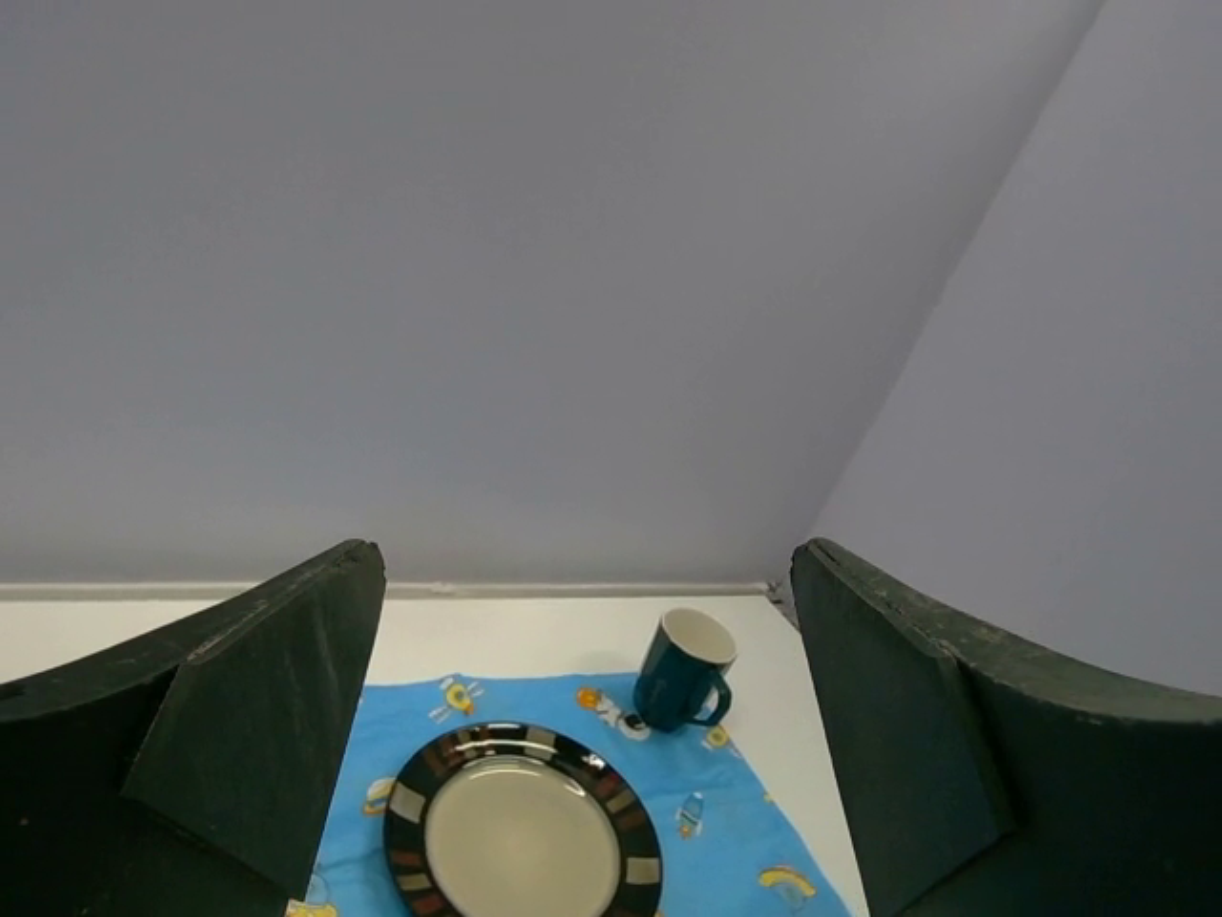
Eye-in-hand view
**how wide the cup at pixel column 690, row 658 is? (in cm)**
About 9 cm.

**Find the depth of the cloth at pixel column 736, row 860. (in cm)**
Approximately 65 cm.

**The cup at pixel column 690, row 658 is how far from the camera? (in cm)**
Around 72 cm.

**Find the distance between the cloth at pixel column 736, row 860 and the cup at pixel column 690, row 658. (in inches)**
The distance is about 7 in.

